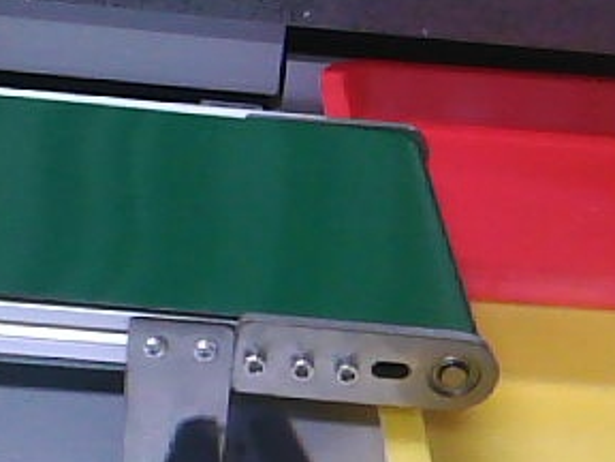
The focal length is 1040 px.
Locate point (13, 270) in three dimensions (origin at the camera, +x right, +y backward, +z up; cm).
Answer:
(-9.4, -33.0, -1.3)

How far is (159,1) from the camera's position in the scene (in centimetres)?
58.7

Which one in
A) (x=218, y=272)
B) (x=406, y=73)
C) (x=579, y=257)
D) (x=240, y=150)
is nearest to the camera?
(x=218, y=272)

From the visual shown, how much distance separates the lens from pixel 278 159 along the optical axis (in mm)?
421

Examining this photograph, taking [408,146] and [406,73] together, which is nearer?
[408,146]

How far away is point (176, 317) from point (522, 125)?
36.0cm

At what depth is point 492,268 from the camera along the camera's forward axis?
19.40 inches

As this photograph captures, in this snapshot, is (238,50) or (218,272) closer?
(218,272)

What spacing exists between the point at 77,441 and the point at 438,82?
33.5 cm

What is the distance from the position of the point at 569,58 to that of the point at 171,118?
28.2 centimetres

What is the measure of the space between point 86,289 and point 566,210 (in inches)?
12.08

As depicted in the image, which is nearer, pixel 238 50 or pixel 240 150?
pixel 240 150

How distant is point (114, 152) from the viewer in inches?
16.12

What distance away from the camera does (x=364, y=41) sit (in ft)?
2.010

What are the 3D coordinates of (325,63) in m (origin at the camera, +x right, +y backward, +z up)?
(0.011, -0.618, 0.099)

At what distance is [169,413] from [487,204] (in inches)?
10.40

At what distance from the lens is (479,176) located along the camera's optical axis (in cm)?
57.9

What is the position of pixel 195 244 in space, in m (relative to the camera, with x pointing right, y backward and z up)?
(-0.039, -0.357, -0.005)

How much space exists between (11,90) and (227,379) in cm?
37.0

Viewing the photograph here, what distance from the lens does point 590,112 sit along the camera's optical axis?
62.4 cm

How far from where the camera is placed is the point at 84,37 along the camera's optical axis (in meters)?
0.618

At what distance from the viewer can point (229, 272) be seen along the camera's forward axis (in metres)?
0.343

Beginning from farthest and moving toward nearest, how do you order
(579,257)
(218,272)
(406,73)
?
(406,73) > (579,257) > (218,272)
